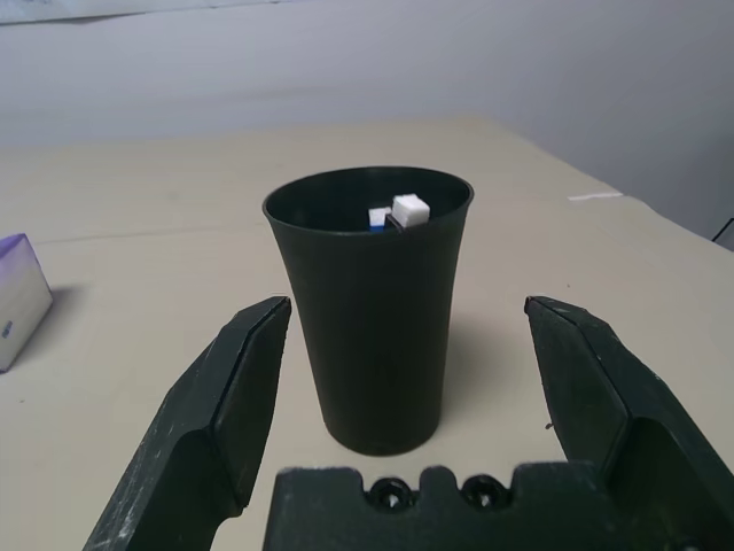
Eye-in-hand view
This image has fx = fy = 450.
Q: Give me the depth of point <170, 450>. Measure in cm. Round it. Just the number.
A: 7
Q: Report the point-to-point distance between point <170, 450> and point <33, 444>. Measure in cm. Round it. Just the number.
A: 22
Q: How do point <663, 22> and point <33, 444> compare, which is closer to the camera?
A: point <33, 444>
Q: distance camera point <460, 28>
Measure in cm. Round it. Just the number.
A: 115
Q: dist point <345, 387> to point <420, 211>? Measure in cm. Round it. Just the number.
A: 9
